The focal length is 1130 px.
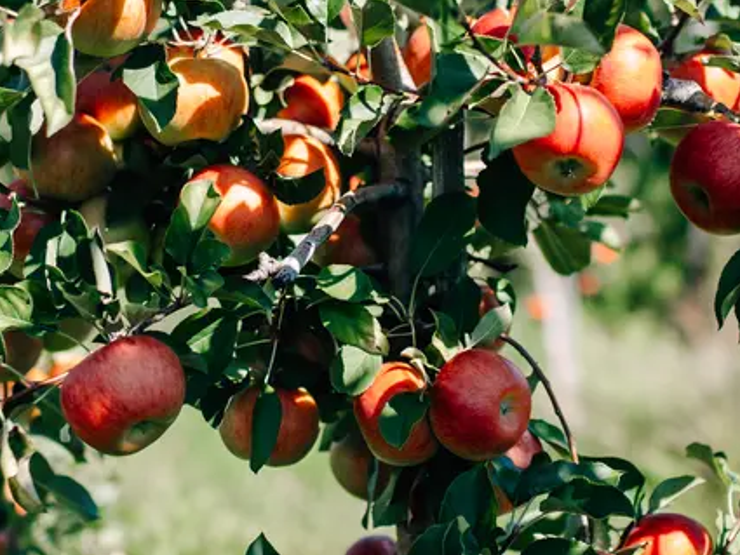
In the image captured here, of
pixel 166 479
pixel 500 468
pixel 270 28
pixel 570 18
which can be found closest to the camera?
pixel 570 18

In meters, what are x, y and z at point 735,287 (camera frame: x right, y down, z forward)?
(0.36, 0.01, 1.13)

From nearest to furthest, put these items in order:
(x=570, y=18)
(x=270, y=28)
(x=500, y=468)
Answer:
(x=570, y=18)
(x=270, y=28)
(x=500, y=468)

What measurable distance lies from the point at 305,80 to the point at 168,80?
264 mm

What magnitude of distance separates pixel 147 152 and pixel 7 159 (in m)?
0.14

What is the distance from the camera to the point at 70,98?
0.83 meters

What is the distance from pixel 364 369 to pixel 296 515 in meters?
4.08

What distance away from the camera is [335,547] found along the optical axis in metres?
4.49

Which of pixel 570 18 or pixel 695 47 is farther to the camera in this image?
pixel 695 47

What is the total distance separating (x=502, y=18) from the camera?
106cm

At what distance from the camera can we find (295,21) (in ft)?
3.28

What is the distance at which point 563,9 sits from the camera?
100 cm

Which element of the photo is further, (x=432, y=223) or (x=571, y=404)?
(x=571, y=404)

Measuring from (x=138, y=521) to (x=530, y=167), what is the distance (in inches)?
160

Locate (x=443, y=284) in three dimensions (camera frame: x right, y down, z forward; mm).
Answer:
(78, 7, 1216)

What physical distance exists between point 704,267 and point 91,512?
919cm

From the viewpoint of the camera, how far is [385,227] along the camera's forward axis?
4.13ft

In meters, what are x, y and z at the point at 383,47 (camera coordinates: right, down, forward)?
(0.01, -0.24, 1.18)

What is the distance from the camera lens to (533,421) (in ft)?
4.40

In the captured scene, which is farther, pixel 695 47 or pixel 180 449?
pixel 180 449

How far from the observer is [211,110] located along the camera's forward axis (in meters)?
1.09

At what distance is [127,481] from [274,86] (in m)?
4.61

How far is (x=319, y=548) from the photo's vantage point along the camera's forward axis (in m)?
4.48
